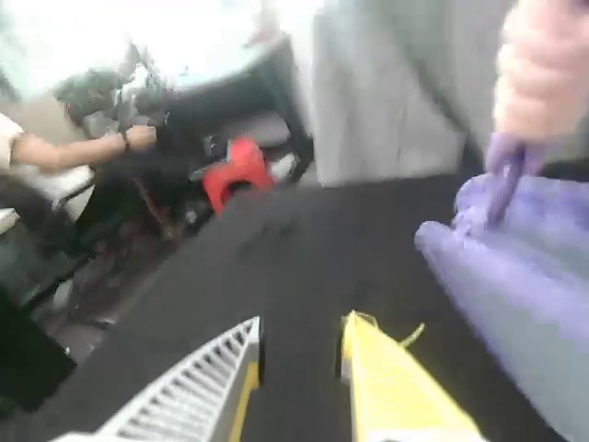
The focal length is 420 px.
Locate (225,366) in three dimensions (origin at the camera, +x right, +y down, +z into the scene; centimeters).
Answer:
(-1.3, 3.5, 9.6)

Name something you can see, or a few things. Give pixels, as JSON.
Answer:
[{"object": "pouch", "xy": [515, 276]}]

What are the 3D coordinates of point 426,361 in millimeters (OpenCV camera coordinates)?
(107, 109, 316)

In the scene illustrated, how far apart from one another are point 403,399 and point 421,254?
34.0cm

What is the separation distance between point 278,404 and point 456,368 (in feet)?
0.454

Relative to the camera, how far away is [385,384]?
0.294 feet

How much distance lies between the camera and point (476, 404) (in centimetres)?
27.9

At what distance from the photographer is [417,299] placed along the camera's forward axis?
0.366m

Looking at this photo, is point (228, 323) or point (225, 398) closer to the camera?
point (225, 398)

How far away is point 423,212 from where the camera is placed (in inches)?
17.91

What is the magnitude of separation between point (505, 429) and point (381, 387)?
23.0cm

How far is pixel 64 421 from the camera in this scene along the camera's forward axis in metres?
0.403

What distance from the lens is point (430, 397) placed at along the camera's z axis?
0.276 ft

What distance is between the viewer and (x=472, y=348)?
0.312 m

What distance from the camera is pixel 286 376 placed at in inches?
13.82

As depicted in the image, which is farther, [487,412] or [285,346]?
[285,346]

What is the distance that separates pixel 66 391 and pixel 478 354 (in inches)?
15.61

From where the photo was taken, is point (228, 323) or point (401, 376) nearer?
point (401, 376)
